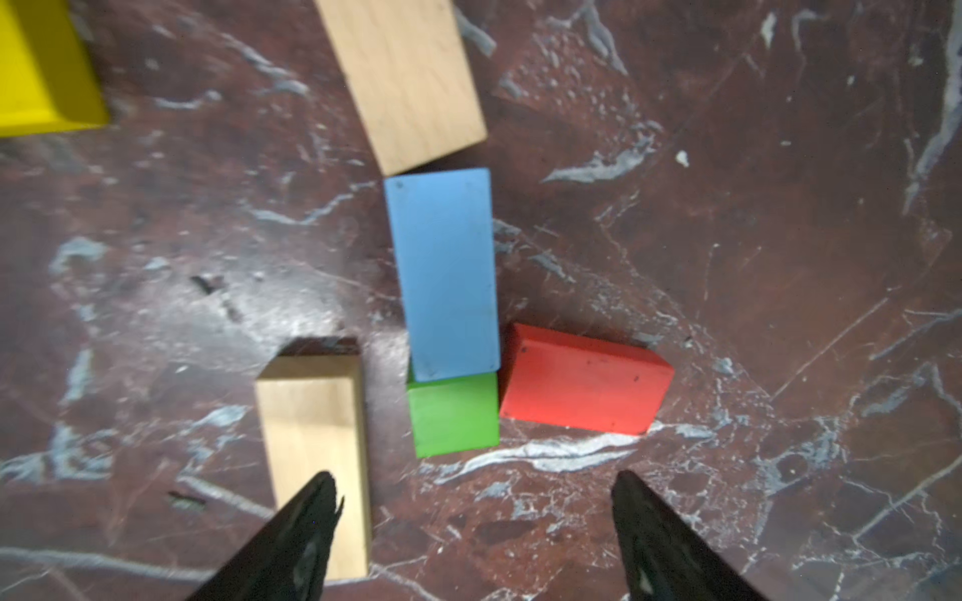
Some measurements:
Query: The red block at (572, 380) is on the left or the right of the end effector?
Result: Right.
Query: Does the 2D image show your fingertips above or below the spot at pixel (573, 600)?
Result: Above.
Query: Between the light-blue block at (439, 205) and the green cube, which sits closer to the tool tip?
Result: The green cube.
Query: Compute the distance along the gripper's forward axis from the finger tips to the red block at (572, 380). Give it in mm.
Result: 32 millimetres.
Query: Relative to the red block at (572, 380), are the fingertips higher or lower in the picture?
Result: Lower.
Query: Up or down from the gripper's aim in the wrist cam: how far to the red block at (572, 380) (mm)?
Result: Up by 9 millimetres.
